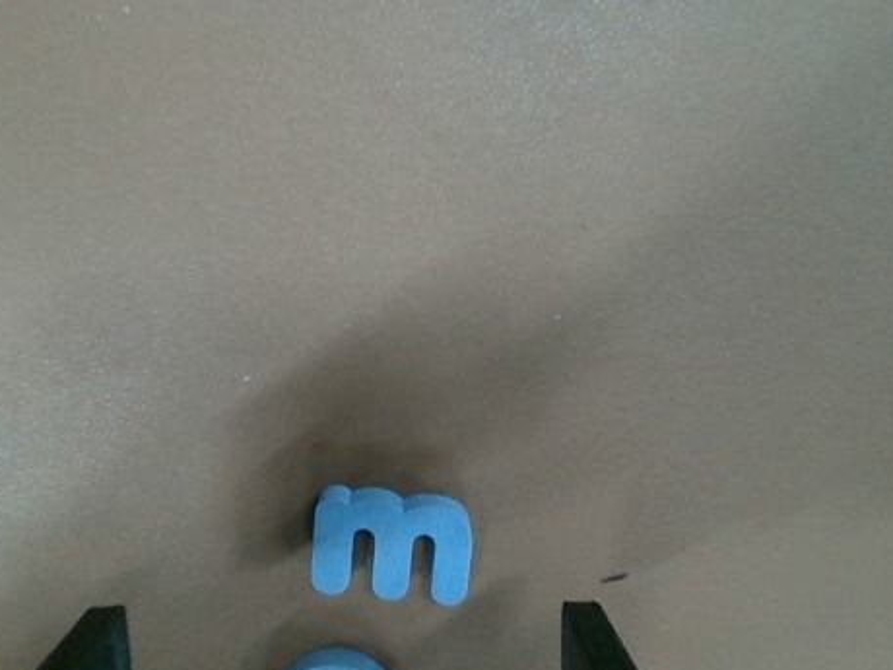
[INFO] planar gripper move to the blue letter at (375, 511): Right by 0.7cm, then up by 2.1cm.
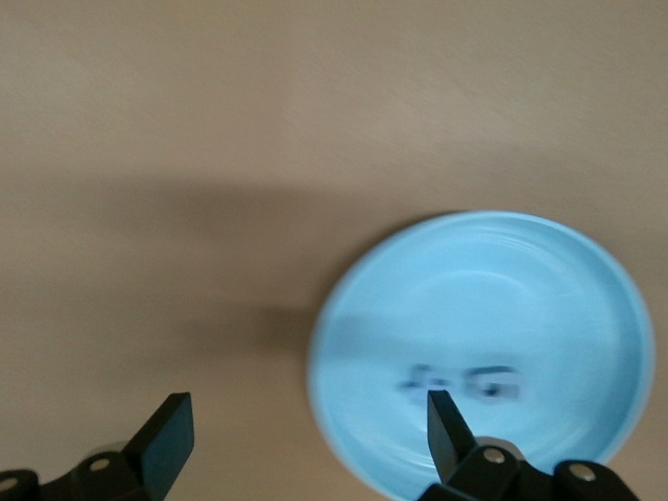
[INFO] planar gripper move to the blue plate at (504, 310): Right by 11.5cm, then up by 1.4cm.
